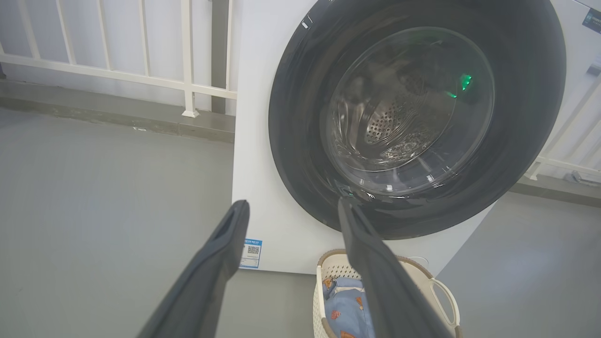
Give me the depth of the low grey kerb seen at column 118, row 119.

1132 mm

Which is the more faraway one, the white railing seen at column 141, row 79 or pixel column 419, row 116?

the white railing seen at column 141, row 79

Range to pixel column 316, row 244?

554 mm

Of the two, pixel column 237, row 134 and pixel column 131, row 118, which one is farther back?

pixel column 131, row 118

From the camera's point of view, which is nearer: pixel column 50, row 208 or pixel column 59, row 312?

pixel column 59, row 312

